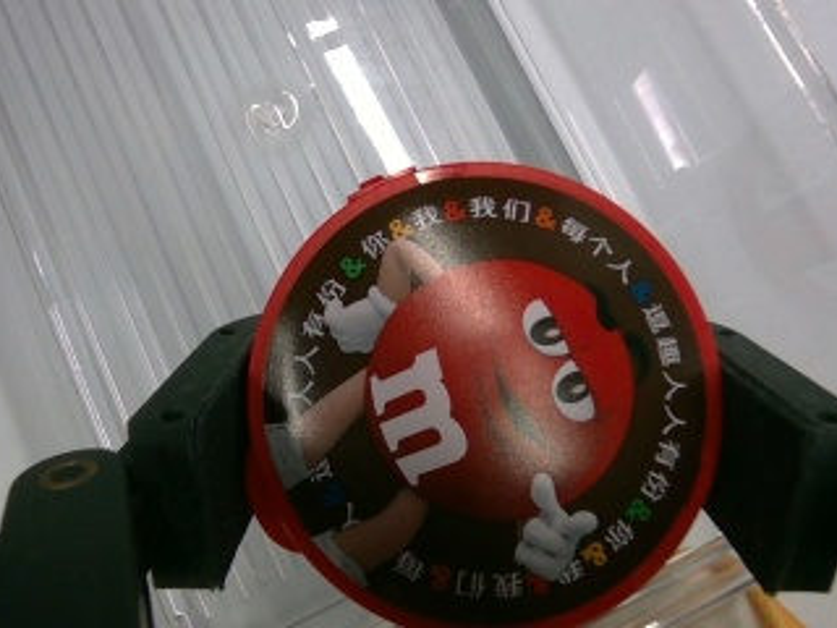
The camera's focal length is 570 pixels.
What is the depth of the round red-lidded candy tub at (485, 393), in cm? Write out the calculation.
Real span ~ 5.6 cm
Edges: (249, 393), (717, 393)
Span in pixels = 717 - 249 = 468 px
Depth = focal length * real span / span in pixels = 570 * 5.6 / 468 = 6.8 cm
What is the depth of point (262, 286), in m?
0.154
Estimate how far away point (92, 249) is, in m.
0.154
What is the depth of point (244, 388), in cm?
7.4
